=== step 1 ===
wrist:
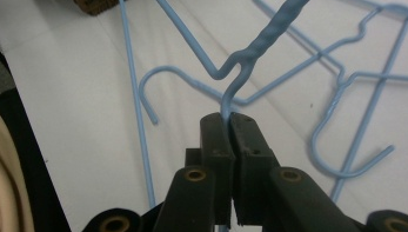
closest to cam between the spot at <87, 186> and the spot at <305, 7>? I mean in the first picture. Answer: the spot at <87, 186>
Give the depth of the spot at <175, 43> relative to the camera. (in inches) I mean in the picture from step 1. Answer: 10.7 inches
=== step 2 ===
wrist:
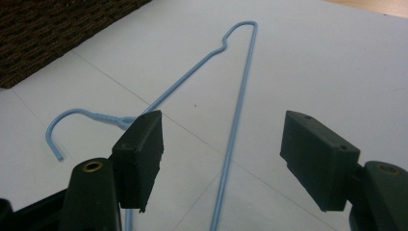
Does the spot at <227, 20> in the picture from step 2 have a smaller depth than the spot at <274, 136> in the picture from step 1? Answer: no
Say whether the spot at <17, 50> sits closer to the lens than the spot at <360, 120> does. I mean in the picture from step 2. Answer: no
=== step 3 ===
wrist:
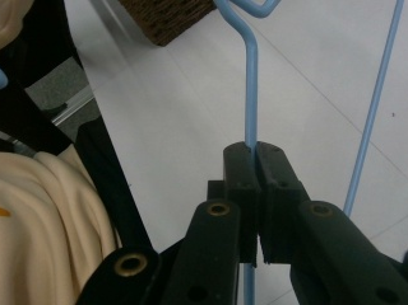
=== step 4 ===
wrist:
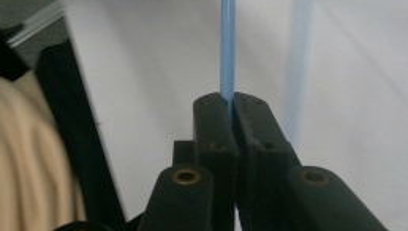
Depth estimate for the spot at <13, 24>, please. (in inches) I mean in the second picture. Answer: 9.8 inches
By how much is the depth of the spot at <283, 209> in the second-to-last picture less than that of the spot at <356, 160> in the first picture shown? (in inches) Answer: 5.3 inches
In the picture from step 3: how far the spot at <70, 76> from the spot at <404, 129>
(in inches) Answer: 58.4 inches
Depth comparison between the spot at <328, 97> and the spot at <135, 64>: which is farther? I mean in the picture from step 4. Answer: the spot at <135, 64>
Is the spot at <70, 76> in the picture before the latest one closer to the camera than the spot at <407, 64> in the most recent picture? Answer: no
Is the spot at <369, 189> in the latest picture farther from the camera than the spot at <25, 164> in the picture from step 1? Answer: no
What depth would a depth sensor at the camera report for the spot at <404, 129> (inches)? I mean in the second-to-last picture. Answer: 7.9 inches
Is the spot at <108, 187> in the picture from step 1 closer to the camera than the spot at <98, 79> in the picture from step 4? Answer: yes
